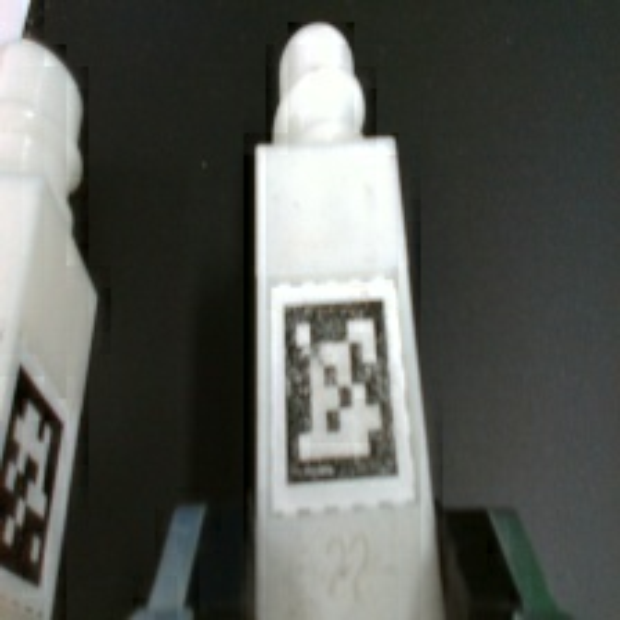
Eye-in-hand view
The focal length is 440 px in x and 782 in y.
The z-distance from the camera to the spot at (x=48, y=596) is 3.5 in.
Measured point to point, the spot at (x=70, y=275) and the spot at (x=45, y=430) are 0.8 in apart.
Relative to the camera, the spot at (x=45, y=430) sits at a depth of 3.5 in.
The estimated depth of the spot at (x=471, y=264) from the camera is 4.9 in.
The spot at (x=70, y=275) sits 3.8 in from the camera.
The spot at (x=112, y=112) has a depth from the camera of 5.1 in.
